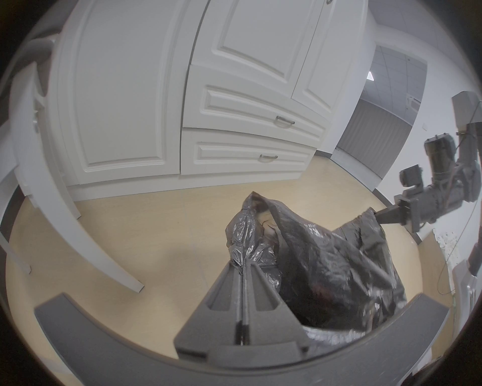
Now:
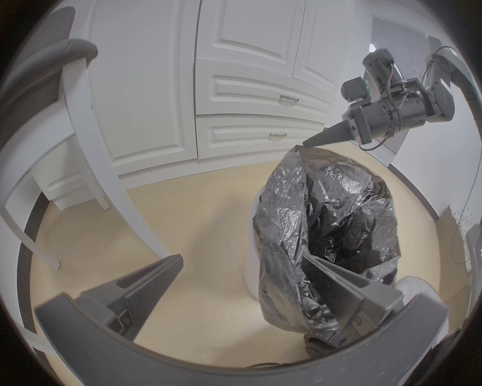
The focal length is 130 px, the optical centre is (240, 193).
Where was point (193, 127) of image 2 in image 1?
[178, 140]
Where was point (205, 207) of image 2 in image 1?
[182, 230]
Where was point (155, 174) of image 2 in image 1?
[132, 186]
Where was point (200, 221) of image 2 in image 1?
[176, 246]
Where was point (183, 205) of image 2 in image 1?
[158, 225]
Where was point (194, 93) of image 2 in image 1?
[183, 103]
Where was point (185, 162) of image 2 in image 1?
[166, 177]
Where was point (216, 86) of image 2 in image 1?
[208, 98]
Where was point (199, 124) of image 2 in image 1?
[185, 138]
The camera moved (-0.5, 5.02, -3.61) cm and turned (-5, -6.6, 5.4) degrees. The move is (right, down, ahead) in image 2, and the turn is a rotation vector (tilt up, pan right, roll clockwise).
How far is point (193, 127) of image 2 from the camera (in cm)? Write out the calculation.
Match in image 1: (178, 140)
Lens distortion: too large to triangulate
Depth by eye ≈ 42.2 cm
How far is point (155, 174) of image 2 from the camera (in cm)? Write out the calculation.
Match in image 1: (132, 186)
Lens distortion: too large to triangulate
Depth by eye ≈ 48.1 cm
